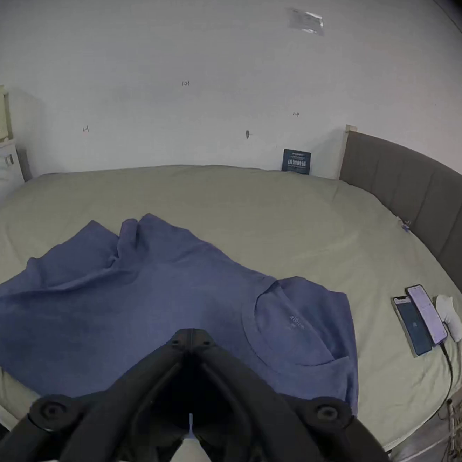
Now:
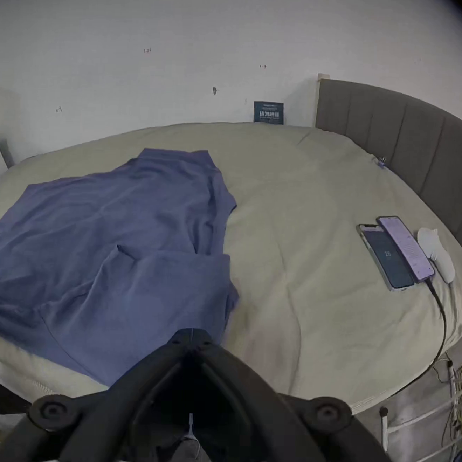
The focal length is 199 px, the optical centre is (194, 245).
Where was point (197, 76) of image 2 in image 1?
[232, 117]
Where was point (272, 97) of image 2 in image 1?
[301, 146]
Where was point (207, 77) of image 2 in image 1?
[241, 119]
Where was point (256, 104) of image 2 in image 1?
[286, 151]
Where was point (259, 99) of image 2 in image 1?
[289, 147]
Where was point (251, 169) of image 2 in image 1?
[300, 235]
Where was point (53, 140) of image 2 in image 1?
[75, 160]
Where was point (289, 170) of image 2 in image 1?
[333, 239]
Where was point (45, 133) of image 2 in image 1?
[67, 151]
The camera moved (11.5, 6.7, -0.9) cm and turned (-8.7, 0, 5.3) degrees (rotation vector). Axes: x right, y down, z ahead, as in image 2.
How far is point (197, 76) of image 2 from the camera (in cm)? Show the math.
Same point in image 1: (232, 117)
Lens distortion: too large to triangulate
Depth: about 80.4 cm
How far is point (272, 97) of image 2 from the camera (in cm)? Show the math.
Same point in image 1: (301, 146)
Lens distortion: too large to triangulate
Depth: about 85.5 cm
